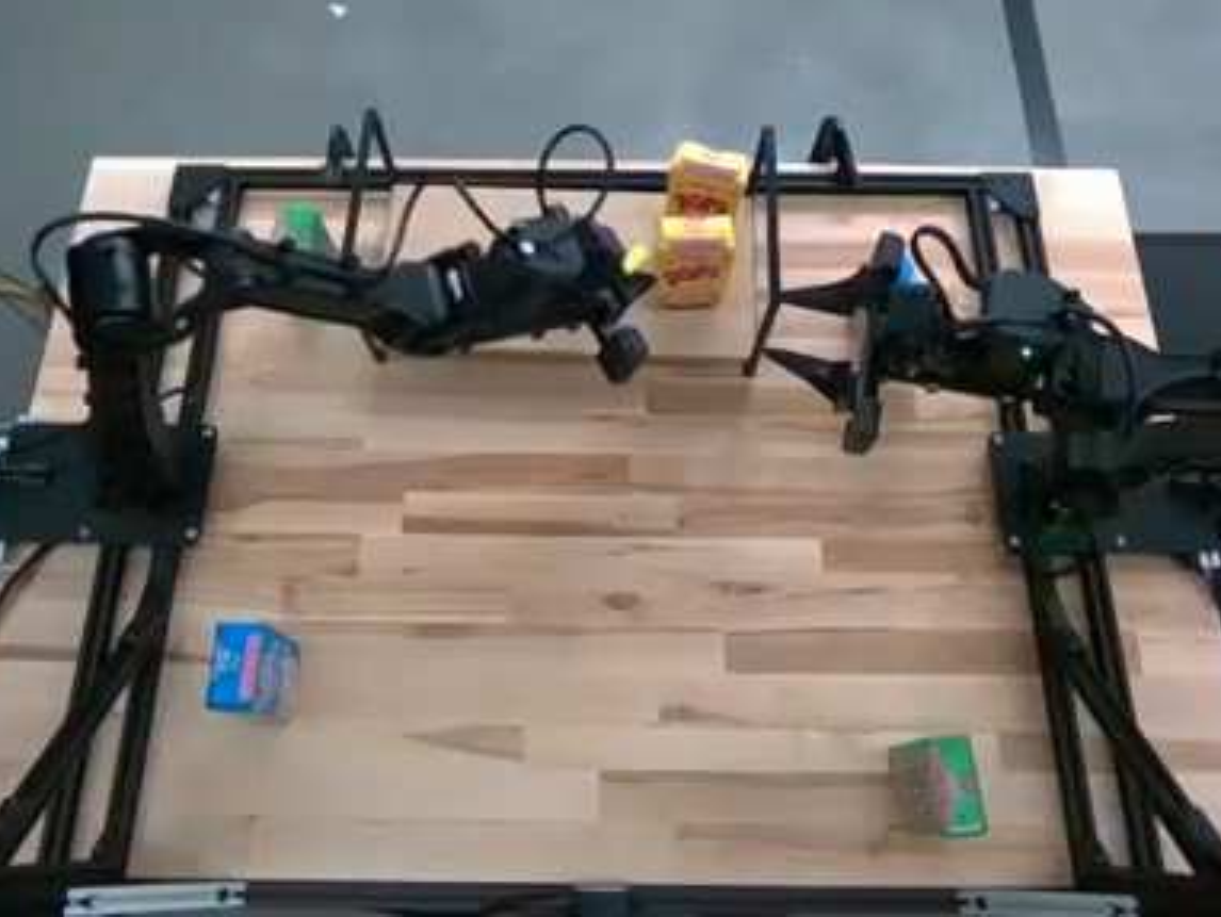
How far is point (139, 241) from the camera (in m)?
0.740
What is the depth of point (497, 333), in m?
0.899
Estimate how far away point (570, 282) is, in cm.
91.6
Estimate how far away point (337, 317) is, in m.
0.811
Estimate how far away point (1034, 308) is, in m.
0.734
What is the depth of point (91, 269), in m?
0.704
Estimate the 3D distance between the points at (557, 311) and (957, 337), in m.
0.341
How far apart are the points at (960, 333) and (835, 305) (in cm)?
10.5
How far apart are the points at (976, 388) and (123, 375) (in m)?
0.673
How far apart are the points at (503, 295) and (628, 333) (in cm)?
13.0
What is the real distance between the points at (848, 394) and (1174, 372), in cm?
24.2
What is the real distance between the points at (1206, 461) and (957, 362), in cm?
24.3
